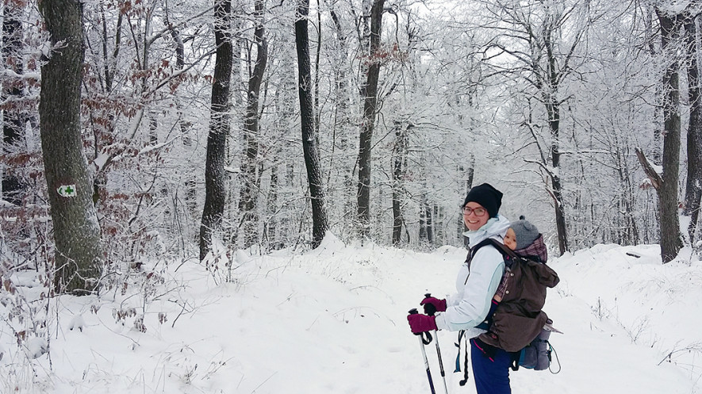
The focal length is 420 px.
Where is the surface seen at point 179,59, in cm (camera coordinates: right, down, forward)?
(-418, -337, 1042)

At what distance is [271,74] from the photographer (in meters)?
18.7

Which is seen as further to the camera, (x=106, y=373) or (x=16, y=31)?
(x=16, y=31)

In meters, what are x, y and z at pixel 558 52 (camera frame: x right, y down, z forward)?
(7.73, -5.37, 15.61)

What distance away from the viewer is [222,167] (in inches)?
352

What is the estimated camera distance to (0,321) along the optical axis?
386cm

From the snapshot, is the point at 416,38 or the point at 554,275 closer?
the point at 554,275

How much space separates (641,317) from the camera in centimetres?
730

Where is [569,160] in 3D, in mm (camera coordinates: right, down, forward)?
(12835, -2140, 24659)

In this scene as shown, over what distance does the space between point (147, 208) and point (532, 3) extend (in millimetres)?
14097

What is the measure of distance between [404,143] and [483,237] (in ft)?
57.8

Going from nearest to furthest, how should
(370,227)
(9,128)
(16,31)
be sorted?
(16,31) → (9,128) → (370,227)

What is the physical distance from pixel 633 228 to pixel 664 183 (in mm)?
12131

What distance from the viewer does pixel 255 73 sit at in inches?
550

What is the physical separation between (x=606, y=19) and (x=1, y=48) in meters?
12.7

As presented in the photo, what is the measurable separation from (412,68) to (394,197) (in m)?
6.18

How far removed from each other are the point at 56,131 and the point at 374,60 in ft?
29.2

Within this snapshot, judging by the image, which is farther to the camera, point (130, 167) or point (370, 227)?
point (370, 227)

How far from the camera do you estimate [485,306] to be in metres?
2.77

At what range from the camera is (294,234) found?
17.0 meters

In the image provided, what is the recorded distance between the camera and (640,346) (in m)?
5.55

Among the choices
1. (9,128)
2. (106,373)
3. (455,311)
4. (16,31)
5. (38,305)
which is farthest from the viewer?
(9,128)

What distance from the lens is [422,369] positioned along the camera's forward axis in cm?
471
